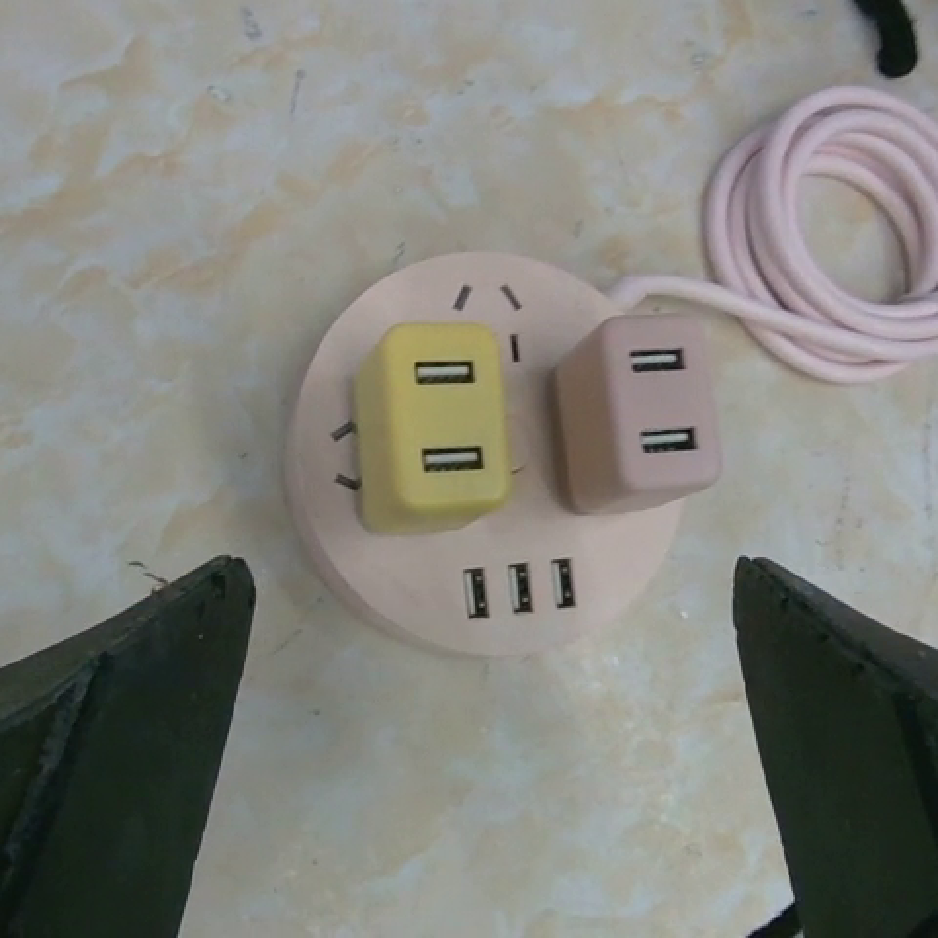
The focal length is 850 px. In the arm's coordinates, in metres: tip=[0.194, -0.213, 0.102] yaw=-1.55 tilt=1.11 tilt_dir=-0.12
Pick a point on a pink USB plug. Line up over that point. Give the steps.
Pink USB plug: at (634, 380)
Where the gripper would land: (422, 600)
Offset right in the image ≈ 0.036 m
Offset up in the image ≈ 0.045 m
Image right, in the arm's axes = (cos(yaw), sin(yaw)) = (cos(-1.55), sin(-1.55)) = (0.021, -1.000)
Image up, in the arm's axes = (-sin(yaw), cos(yaw)) = (1.000, 0.021)
Move = offset right × image right + offset up × image up = 0.036 × (0.021, -1.000) + 0.045 × (1.000, 0.021) = (0.046, -0.035) m
Goal = tip + move = (0.194, -0.213) + (0.046, -0.035) = (0.240, -0.248) m
Length of the move = √(0.046² + (-0.035)²) = 0.058 m
Lined up already (within 0.02 m)? 0.058 ≥ 0.02, so no
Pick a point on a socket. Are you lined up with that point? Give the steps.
Socket: at (509, 585)
Where the gripper would land: (422, 600)
Offset right in the image ≈ 0.022 m
Offset up in the image ≈ 0.005 m
Image right, in the arm's axes = (cos(yaw), sin(yaw)) = (cos(-1.55), sin(-1.55)) = (0.021, -1.000)
Image up, in the arm's axes = (-sin(yaw), cos(yaw)) = (1.000, 0.021)
Move = offset right × image right + offset up × image up = 0.022 × (0.021, -1.000) + 0.005 × (1.000, 0.021) = (0.005, -0.022) m
Goal = tip + move = (0.194, -0.213) + (0.005, -0.022) = (0.199, -0.235) m
Length of the move = √(0.005² + (-0.022)²) = 0.023 m
Lined up (within 0.02 m)? 0.023 ≥ 0.02, so no
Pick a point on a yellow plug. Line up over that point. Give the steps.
Yellow plug: at (426, 399)
Where the gripper would land: (422, 600)
Offset right in the image ≈ -0.009 m
Offset up in the image ≈ 0.037 m
Image right, in the arm's axes = (cos(yaw), sin(yaw)) = (cos(-1.55), sin(-1.55)) = (0.021, -1.000)
Image up, in the arm's axes = (-sin(yaw), cos(yaw)) = (1.000, 0.021)
Move = offset right × image right + offset up × image up = -0.009 × (0.021, -1.000) + 0.037 × (1.000, 0.021) = (0.037, 0.010) m
Goal = tip + move = (0.194, -0.213) + (0.037, 0.010) = (0.231, -0.203) m
Length of the move = √(0.037² + 0.010²) = 0.038 m
Lined up already (within 0.02 m)? 0.038 ≥ 0.02, so no
